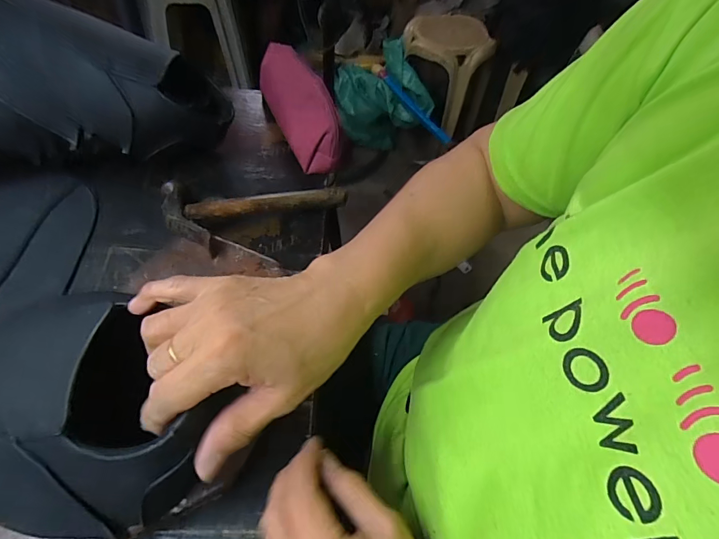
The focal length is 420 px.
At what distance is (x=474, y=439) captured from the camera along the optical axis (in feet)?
0.758

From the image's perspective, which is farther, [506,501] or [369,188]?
[369,188]

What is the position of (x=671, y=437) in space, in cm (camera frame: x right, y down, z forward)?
(11.8, 6.4, 15.8)

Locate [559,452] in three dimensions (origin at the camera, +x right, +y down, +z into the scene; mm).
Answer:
(93, 85, 193)

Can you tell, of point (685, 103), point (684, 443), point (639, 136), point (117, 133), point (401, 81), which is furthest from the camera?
point (401, 81)

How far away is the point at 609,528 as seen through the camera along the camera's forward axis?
169 millimetres

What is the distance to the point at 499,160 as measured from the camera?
1.018 ft

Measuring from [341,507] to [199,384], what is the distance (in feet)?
0.376

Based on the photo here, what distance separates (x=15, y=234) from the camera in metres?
0.419

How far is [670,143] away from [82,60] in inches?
19.27

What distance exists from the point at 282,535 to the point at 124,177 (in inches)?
16.18

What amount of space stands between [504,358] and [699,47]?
0.162m

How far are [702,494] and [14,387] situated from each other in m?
0.361

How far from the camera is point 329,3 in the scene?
4.856 ft

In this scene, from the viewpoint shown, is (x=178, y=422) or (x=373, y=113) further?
(x=373, y=113)

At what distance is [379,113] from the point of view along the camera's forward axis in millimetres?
1497

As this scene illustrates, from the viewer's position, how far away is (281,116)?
20.93 inches

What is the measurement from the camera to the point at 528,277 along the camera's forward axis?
0.232 m

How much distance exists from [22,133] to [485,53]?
1313 mm

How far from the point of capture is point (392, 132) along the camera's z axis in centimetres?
154.2

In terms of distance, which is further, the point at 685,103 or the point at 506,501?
the point at 506,501

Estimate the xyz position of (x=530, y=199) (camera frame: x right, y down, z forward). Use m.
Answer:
(0.125, -0.051, 0.304)

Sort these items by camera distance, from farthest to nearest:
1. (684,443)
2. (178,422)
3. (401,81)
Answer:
(401,81), (178,422), (684,443)
